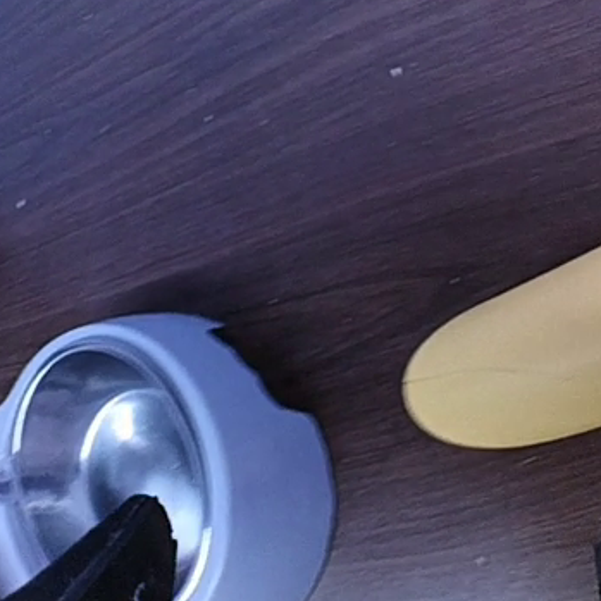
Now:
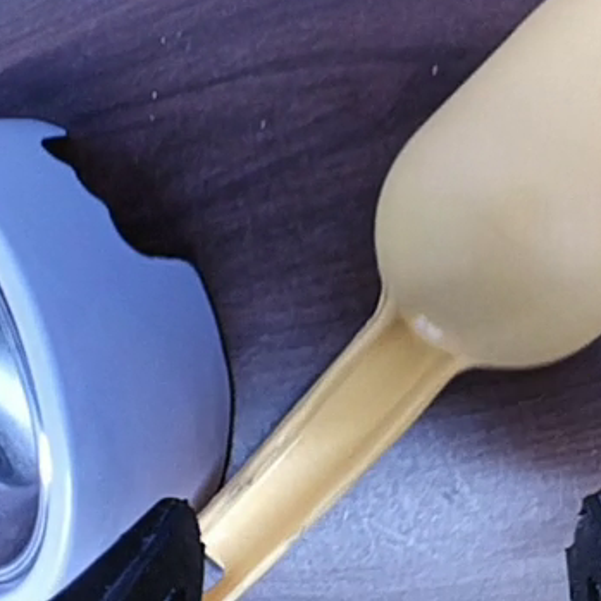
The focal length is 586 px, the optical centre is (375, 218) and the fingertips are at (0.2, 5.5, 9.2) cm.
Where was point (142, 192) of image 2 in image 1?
[266, 365]
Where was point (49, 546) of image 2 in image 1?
[203, 586]
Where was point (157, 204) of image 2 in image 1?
[276, 372]
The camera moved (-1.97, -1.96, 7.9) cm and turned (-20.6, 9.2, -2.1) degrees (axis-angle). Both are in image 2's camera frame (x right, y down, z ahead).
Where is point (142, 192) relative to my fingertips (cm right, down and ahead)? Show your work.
Same point in image 1: (266, 365)
Lens distortion: too large to triangulate
Estimated depth ≈ 15.9 cm
Right of the camera ≈ -6.7 cm
Down from the camera ≈ -0.8 cm
Offset = (right, down, depth) - fingertips = (-6.7, -0.8, 15.9) - (0.2, 5.5, 9.2) = (-6.9, -6.3, 6.7) cm
If I closed now, would that point be between the fingertips? no
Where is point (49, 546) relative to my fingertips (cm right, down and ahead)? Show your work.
Same point in image 1: (203, 586)
Lens distortion: significant, but it mostly cancels in the depth
With the camera's turn undone = (203, 586) rotated by (20.6, -9.2, 2.1) degrees = (118, 342)
Disparity in y = 342 - 546 = -204 px
Pixels from centre = 342 - 218 = 124 px
Depth = (focal length * move down - pixels from centre * move ahead) / disparity = (586 * (-1.96) - 124 * 7.9) / (-204) = (-1148.56 - 979.6) / (-204) = -2128.16 / (-204) = 10.4 cm
Right of the camera ≈ -7.4 cm
Down from the camera ≈ 7.5 cm
Offset = (right, down, depth) - fingertips = (-7.4, 7.5, 10.4) - (0.2, 5.5, 9.2) = (-7.6, 2.0, 1.2) cm
If I closed now, would that point be between the fingertips? no
